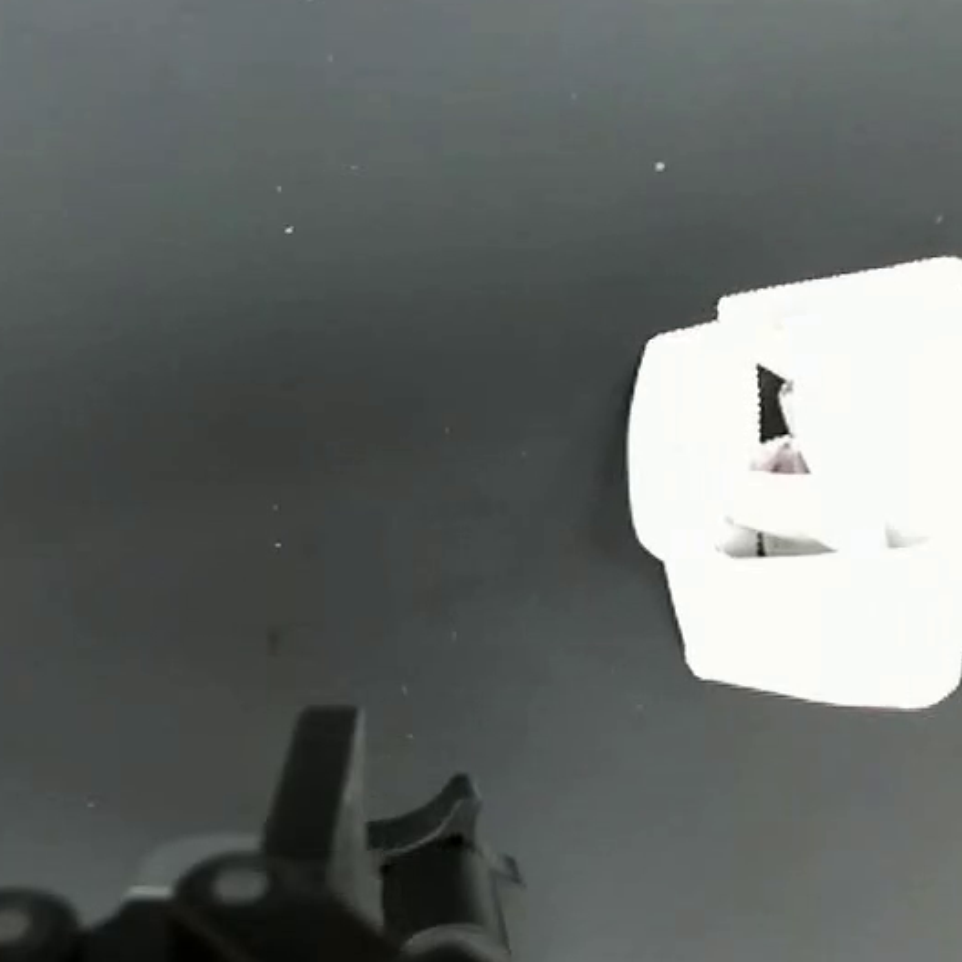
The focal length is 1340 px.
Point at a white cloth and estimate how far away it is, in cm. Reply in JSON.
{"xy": [807, 532], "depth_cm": 46.7}
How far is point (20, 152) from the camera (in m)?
0.408
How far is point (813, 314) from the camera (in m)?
0.464
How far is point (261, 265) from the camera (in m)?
0.433
